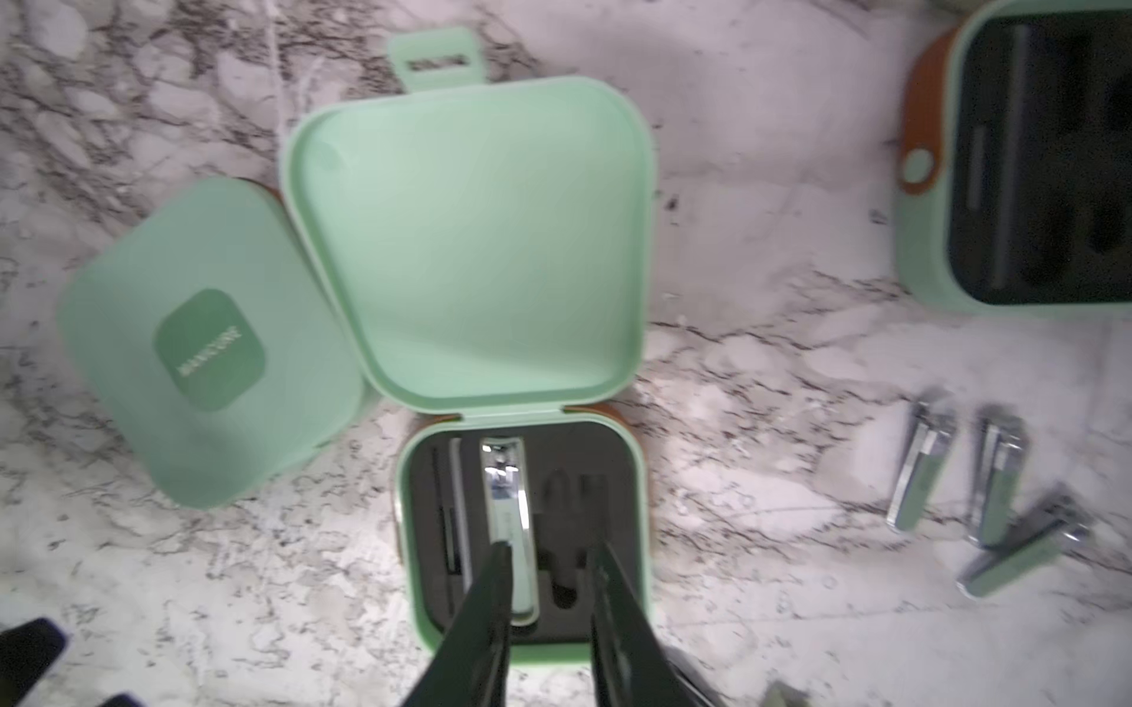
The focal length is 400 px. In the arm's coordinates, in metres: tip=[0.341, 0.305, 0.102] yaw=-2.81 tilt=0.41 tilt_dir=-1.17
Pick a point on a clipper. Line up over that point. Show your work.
Clipper: at (504, 489)
Going straight down, the gripper lands at: (560, 460)
Offset right in the image ≈ -0.024 m
Offset up in the image ≈ -0.012 m
Image right, in the arm's axes = (cos(yaw), sin(yaw)) = (cos(-2.81), sin(-2.81)) = (-0.946, -0.326)
Image up, in the arm's axes = (-sin(yaw), cos(yaw)) = (0.326, -0.946)
Move = offset right × image right + offset up × image up = -0.024 × (-0.946, -0.326) + (-0.012) × (0.326, -0.946) = (0.019, 0.019) m
New position = tip + move = (0.341, 0.305) + (0.019, 0.019) = (0.360, 0.324) m
Length of the move = √(0.019² + 0.019²) = 0.027 m
Lined up to begin with (within 0.02 m)? 0.027 ≥ 0.02, so no
